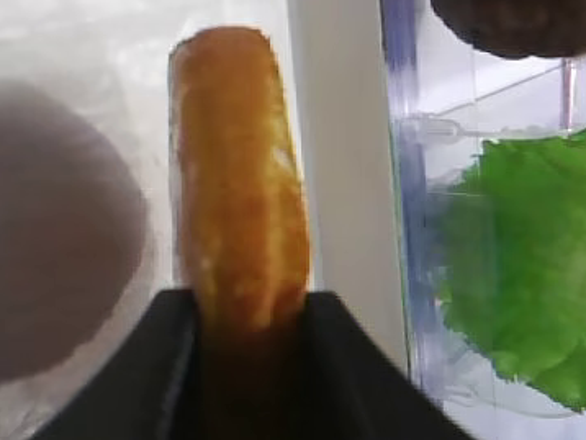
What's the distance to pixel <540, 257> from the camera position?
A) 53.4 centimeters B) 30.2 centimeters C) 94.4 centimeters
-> B)
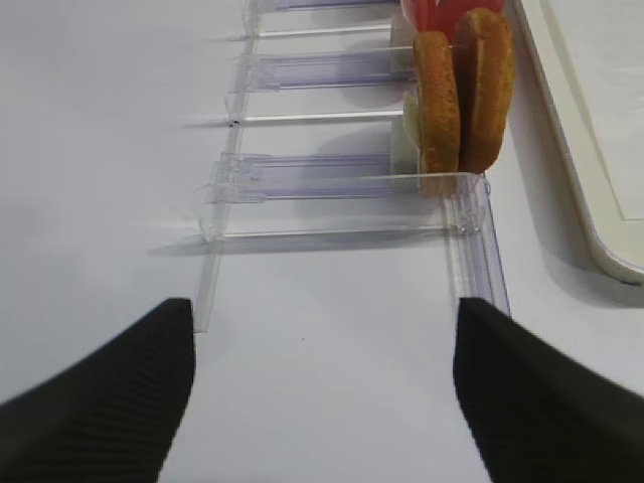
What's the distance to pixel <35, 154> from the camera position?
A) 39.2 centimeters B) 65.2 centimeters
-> A)
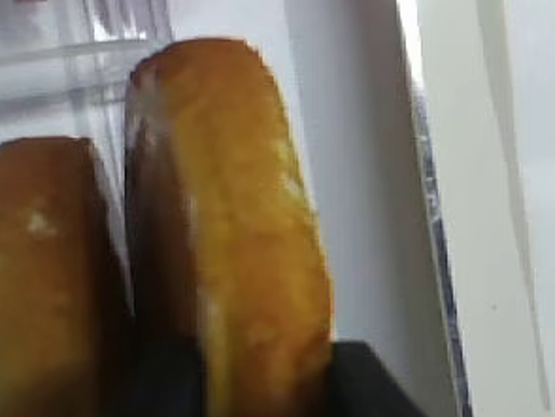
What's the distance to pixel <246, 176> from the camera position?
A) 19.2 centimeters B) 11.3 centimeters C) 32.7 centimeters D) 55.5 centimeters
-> B)
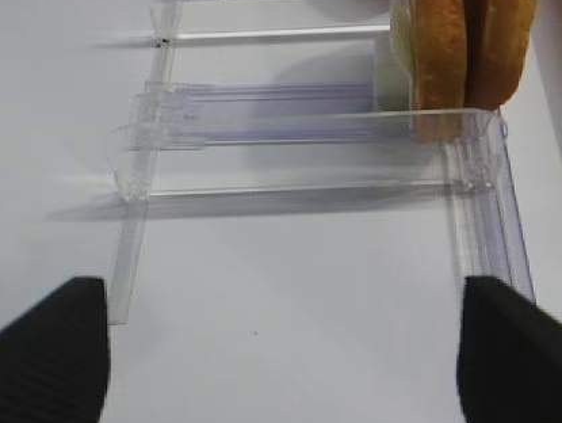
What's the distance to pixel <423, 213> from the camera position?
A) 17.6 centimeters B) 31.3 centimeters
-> B)
